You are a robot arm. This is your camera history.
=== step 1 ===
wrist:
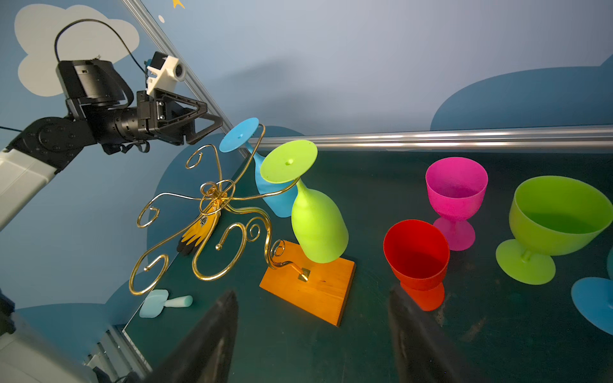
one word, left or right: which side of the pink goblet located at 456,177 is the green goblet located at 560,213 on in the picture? right
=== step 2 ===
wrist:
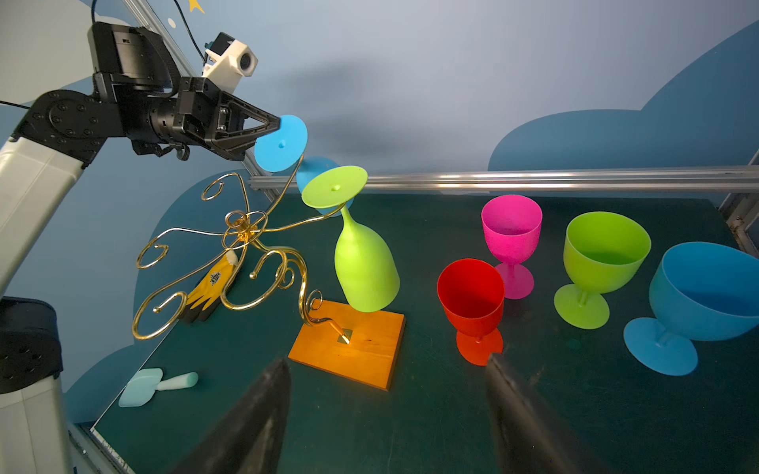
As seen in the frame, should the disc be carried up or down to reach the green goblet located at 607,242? down
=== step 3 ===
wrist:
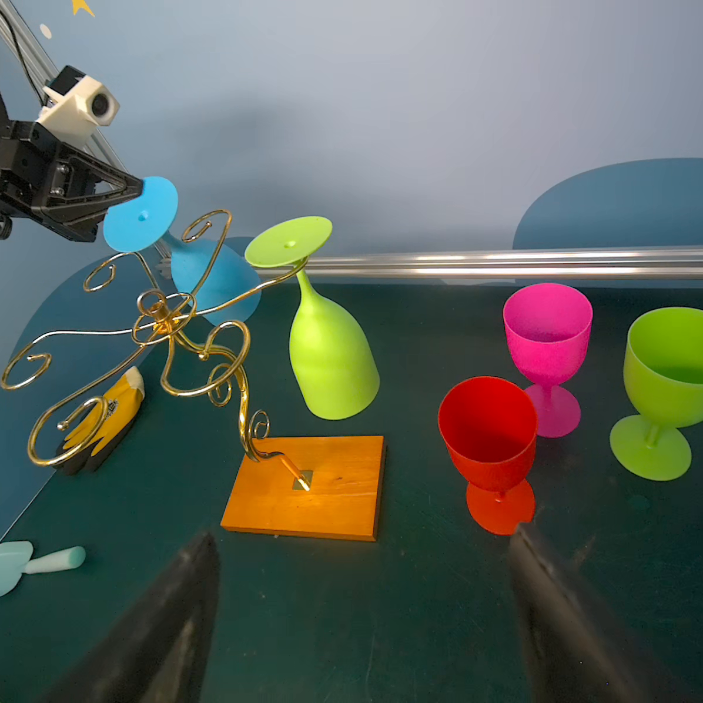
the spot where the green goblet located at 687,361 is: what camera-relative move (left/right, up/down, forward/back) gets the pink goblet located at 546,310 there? right by 4.0 inches, down by 1.9 inches, back by 2.8 inches
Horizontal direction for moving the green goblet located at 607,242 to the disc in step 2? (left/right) left
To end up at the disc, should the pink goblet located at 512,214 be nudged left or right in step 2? left
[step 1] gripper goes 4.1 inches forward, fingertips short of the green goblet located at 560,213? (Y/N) Y
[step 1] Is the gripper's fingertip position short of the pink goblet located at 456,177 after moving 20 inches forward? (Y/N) N
